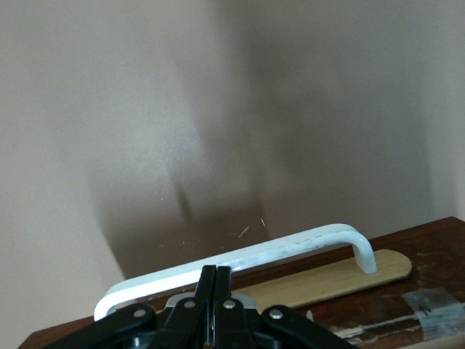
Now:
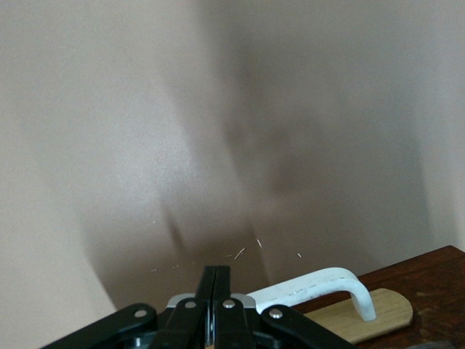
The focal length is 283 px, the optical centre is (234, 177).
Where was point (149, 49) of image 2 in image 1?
[160, 30]
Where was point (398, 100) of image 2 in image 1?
[402, 84]
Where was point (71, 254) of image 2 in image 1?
[83, 228]
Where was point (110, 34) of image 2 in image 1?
[123, 14]
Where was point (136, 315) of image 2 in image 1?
on the gripper
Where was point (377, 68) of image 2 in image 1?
[382, 52]
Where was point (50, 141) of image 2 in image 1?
[65, 118]
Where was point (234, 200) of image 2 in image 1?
[239, 179]
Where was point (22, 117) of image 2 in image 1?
[39, 94]
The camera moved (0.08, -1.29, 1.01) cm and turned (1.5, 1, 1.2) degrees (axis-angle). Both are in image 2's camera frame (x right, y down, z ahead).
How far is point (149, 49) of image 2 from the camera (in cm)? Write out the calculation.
Match in image 1: (160, 30)
Lens distortion: small
Corrected for the turn = (160, 30) rotated by (-1.5, -1, -1.2) degrees = (153, 40)
Shift in y = 40 - 49 = -9 px, too small to triangulate
Depth by eye ≈ 23.8 cm
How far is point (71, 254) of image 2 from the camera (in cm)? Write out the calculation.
Match in image 1: (83, 228)
Lens distortion: small
Corrected for the turn = (83, 228) rotated by (-1.5, -1, -1.2) degrees = (77, 239)
Shift in y = 239 - 254 = -15 px
Pixels from centre = 239 - 177 = 62 px
Depth = (focal length × move down - pixels from centre × move ahead) / shift = (283 × (-1.29) - 62 × 1.01) / (-15) = (-365.07 - 62.62) / (-15) = -427.69 / (-15) = 28.5 cm
